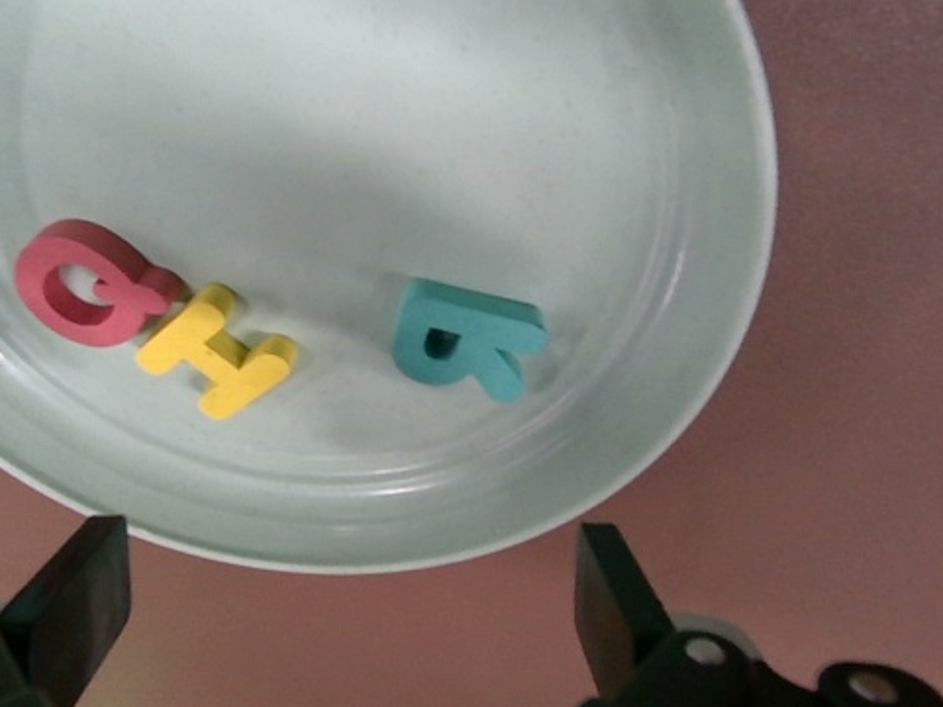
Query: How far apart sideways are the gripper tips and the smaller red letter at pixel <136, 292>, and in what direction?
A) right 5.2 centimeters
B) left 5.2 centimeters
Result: B)
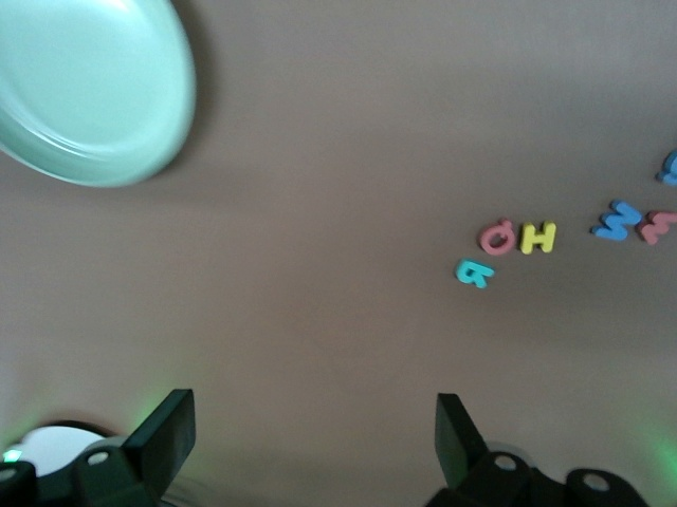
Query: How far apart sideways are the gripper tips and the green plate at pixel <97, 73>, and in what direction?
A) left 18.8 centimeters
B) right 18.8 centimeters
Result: A)
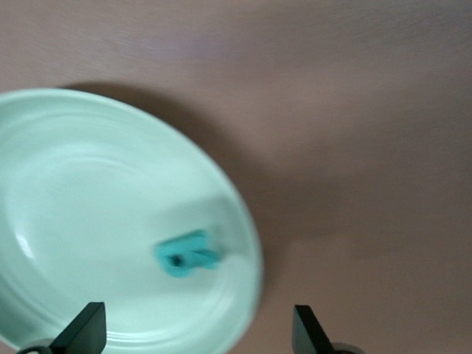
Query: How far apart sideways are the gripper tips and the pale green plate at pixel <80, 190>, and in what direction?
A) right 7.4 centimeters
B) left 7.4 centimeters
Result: B)
